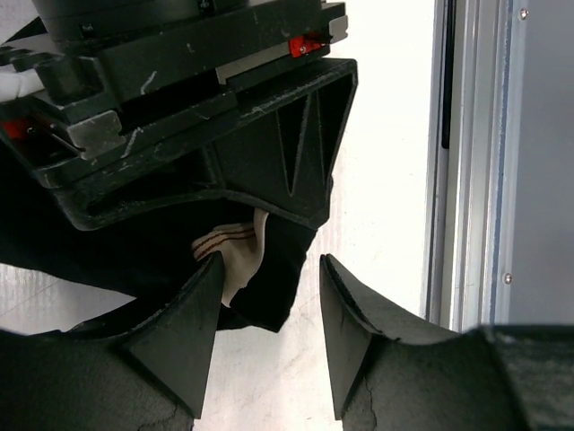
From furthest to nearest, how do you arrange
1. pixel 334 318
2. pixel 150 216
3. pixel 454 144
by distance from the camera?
1. pixel 454 144
2. pixel 150 216
3. pixel 334 318

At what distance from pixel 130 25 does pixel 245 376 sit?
0.173 m

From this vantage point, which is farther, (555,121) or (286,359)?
(555,121)

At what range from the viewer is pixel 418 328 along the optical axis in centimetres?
7.3

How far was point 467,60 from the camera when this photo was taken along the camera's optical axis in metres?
0.285

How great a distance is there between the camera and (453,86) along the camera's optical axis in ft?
0.930

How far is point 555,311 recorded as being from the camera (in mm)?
393

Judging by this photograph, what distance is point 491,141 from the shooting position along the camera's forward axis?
1.017 feet

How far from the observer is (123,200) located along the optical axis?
0.278 ft

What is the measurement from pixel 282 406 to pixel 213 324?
4.35 inches

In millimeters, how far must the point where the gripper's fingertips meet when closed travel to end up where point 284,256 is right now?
22

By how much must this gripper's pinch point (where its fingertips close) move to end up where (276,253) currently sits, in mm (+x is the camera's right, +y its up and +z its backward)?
(1, 1, -19)

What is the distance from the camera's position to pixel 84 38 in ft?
0.253

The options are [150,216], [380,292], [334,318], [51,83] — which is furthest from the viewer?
[380,292]

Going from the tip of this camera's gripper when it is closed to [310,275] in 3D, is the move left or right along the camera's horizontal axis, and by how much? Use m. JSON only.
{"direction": "right", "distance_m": 0.020}

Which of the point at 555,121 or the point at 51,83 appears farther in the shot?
the point at 555,121

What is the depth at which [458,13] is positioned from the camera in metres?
0.279

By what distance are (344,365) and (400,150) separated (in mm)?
191

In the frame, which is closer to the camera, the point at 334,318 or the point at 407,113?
the point at 334,318

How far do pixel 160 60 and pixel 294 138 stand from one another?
0.215 feet

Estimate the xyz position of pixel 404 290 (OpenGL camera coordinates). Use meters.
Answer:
(0.087, -0.052, -0.257)

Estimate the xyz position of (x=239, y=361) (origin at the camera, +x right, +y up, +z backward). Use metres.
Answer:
(-0.025, -0.077, -0.190)

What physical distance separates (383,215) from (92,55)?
207 mm

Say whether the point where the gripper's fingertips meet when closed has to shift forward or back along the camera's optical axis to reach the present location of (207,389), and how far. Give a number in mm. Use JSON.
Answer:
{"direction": "forward", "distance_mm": 32}

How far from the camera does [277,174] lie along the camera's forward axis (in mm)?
132

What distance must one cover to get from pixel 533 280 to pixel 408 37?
0.280 meters

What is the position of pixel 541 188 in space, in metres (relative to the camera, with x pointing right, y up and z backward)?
(0.264, 0.033, -0.360)
